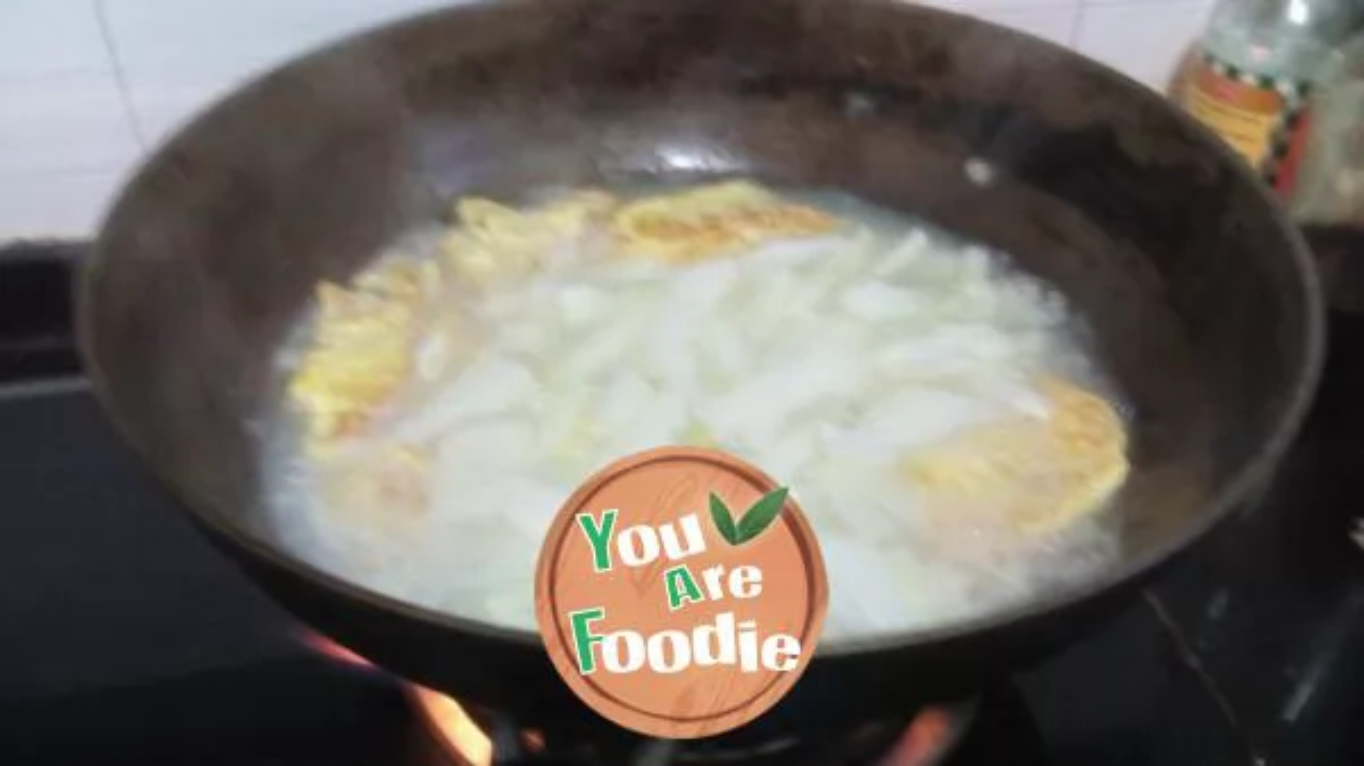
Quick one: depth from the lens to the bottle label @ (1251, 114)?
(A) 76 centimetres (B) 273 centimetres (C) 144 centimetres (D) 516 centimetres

(A) 76 centimetres

